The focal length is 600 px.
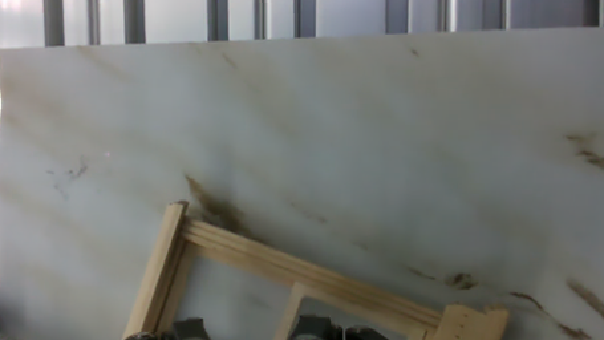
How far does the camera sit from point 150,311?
0.266 metres

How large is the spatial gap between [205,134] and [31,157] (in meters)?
0.087

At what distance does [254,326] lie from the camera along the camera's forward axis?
0.278 m

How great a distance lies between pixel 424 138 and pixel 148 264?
0.134 metres

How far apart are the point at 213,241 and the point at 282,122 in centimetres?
6.2

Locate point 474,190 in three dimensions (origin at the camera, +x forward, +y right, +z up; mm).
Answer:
(266, 74, -9)

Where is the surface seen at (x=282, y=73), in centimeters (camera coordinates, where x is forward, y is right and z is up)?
(27.0, -0.9, 4.4)

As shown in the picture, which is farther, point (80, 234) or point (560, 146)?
point (80, 234)

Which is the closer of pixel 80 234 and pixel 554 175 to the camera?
pixel 554 175

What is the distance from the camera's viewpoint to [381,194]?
0.886ft

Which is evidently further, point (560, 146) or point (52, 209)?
point (52, 209)

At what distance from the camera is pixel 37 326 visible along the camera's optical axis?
0.289 m

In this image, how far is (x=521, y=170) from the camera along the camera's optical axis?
264 mm

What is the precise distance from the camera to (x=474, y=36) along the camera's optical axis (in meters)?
0.262

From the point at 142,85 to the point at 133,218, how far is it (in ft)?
0.207

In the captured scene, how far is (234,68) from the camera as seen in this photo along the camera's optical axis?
272mm

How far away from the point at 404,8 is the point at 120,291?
0.186 m

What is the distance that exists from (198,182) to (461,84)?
125 millimetres

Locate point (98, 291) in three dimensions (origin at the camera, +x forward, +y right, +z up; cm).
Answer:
(28.5, -9.8, -5.9)

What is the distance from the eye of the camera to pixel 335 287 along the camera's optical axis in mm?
262

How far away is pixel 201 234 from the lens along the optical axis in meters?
0.263
